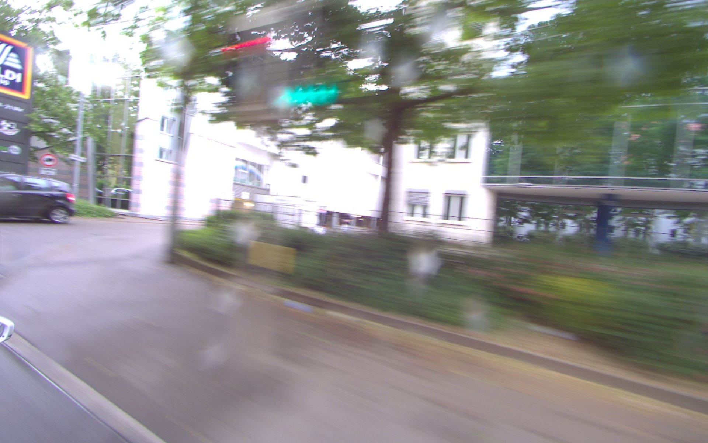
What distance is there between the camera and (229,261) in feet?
23.6

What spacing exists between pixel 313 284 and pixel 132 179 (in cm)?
1952

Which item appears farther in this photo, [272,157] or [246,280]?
[246,280]

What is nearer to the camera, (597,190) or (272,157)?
(272,157)

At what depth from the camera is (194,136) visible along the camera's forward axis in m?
23.8

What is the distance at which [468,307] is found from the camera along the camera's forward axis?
4.92 m

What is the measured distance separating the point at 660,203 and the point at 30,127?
97.5 ft

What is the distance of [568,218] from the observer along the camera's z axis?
61.6ft

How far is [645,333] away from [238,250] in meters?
6.63

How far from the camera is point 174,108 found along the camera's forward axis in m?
7.57

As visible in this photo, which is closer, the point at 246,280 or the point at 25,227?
the point at 246,280

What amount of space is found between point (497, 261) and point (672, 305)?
6.88 ft

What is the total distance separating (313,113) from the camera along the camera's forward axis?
2.93 m

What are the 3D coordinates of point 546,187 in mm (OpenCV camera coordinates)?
(8390, -1842, 15988)

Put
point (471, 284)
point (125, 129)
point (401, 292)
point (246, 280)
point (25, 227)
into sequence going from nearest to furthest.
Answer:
point (401, 292)
point (471, 284)
point (246, 280)
point (25, 227)
point (125, 129)

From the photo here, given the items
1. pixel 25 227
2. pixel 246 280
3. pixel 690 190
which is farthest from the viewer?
pixel 690 190

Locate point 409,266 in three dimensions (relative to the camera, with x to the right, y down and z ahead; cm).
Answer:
(86, 54, 584)

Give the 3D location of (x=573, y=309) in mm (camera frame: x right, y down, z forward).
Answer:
(2694, 935, 4505)

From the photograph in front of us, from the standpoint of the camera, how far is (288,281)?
6.40 m

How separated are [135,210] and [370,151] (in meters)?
15.2

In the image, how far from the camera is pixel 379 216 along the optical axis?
6.76 metres

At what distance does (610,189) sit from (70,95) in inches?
1113

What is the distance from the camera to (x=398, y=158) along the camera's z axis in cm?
684
